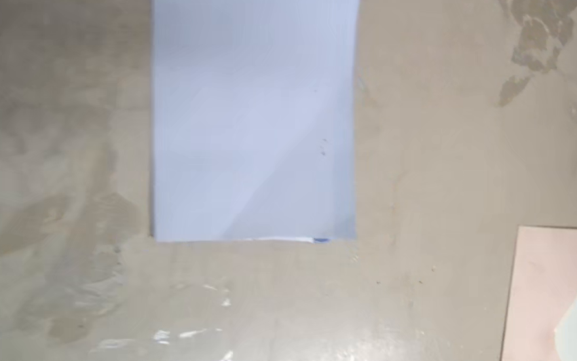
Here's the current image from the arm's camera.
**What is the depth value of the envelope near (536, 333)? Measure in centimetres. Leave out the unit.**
30.1

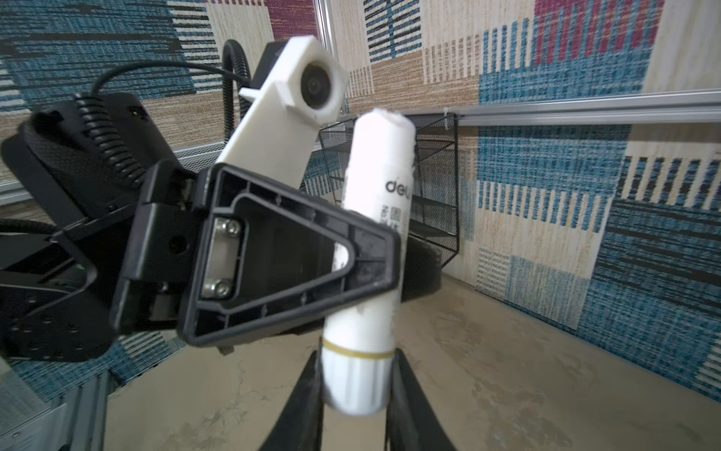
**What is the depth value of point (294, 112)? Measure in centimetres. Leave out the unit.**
13.7

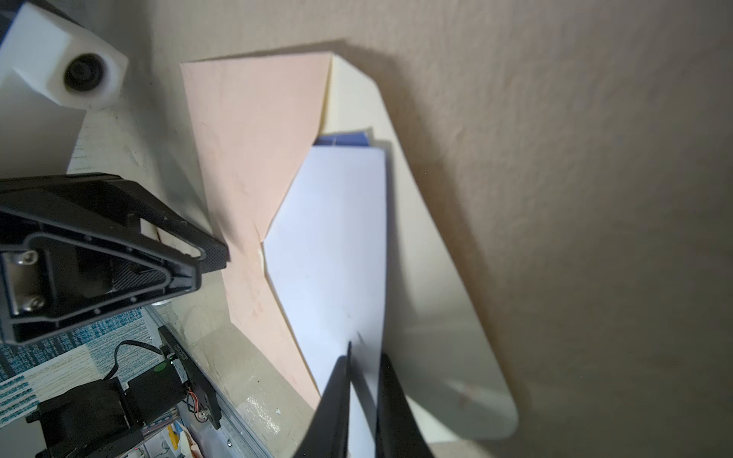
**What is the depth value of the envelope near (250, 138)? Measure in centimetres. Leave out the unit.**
9.9

